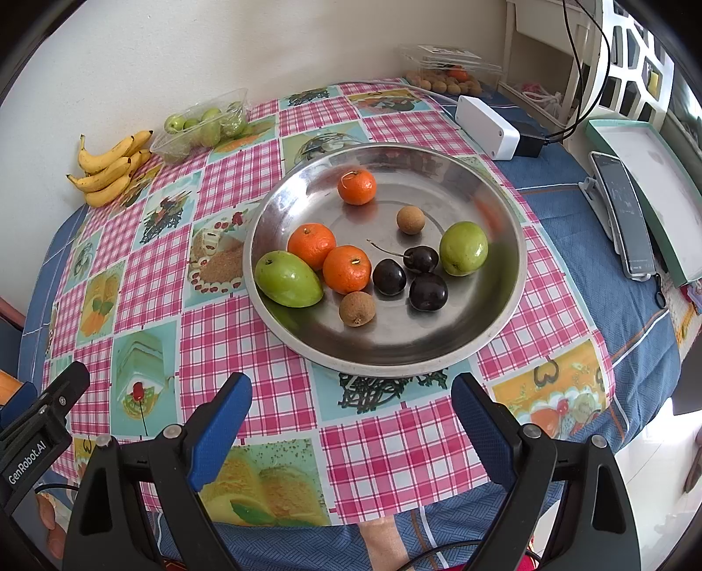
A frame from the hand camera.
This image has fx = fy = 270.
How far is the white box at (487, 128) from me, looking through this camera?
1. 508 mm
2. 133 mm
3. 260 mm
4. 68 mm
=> 3
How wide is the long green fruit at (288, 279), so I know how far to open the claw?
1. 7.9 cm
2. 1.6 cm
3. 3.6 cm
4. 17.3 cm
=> 3
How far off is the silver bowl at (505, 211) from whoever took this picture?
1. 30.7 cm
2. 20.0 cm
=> 2
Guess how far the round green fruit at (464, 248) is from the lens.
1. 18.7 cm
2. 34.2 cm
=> 1
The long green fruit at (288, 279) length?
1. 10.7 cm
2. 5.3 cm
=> 2
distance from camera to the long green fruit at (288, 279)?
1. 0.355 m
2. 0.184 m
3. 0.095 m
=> 2
